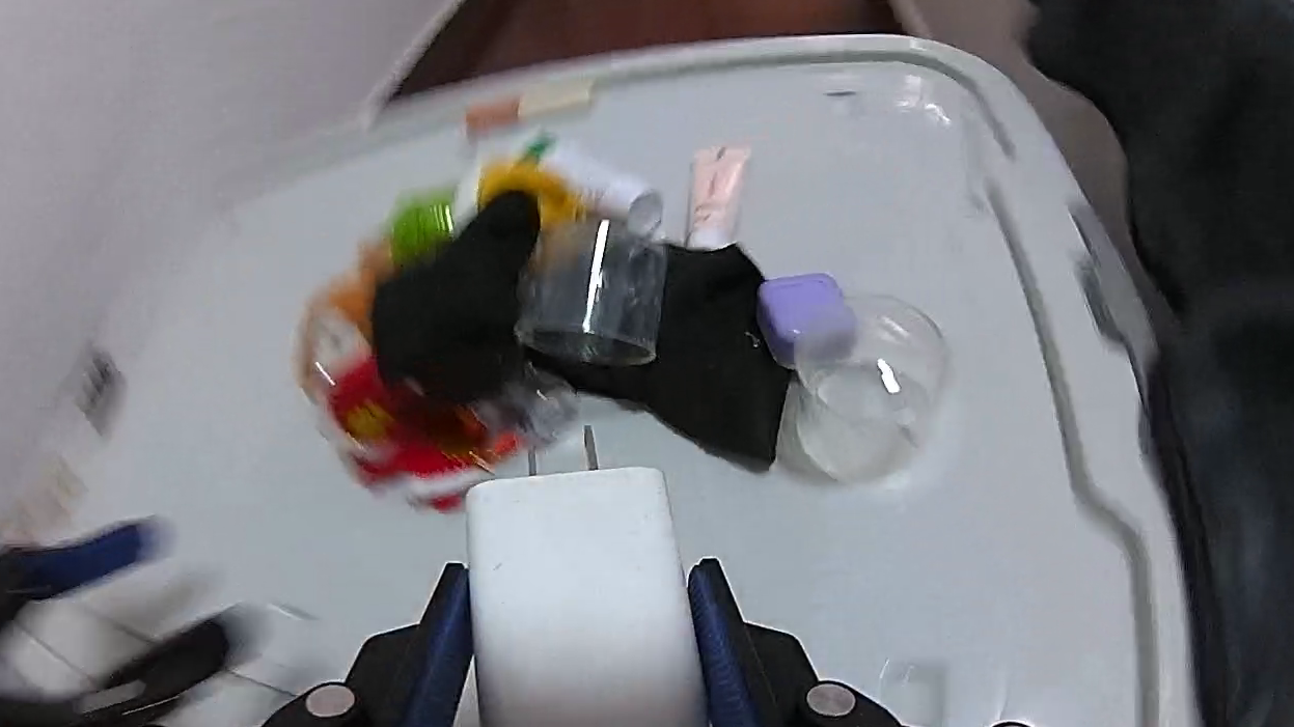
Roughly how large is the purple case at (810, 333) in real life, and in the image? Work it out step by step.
True size ≈ 3.5 cm
Edges: (798, 275), (818, 368)
Size in the image = √((818 − 798)² + (368 − 275)²) = 95 px
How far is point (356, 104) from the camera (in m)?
1.058
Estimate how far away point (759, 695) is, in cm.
8.2
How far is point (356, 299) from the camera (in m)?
0.266
